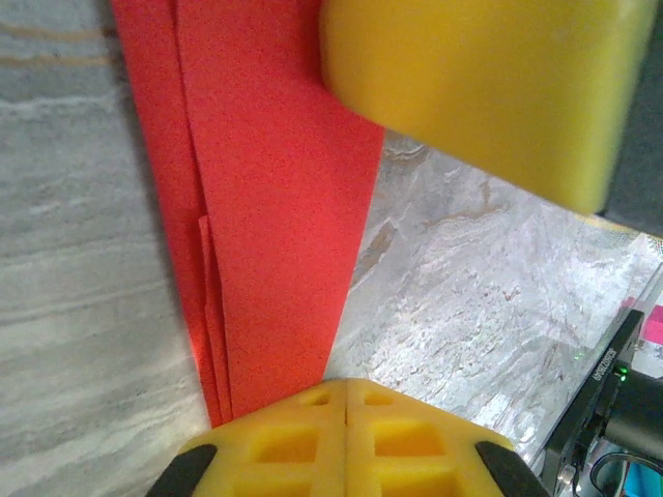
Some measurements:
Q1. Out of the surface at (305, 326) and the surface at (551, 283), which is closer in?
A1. The surface at (305, 326)

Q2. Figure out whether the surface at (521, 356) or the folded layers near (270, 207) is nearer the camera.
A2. The folded layers near (270, 207)

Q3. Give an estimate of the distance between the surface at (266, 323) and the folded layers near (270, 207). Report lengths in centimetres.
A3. Approximately 2.1 centimetres

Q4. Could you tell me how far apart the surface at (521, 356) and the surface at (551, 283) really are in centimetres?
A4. Approximately 3.6 centimetres

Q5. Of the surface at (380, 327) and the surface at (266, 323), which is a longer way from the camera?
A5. The surface at (380, 327)

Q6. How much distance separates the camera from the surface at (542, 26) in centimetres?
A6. Approximately 3.8 centimetres

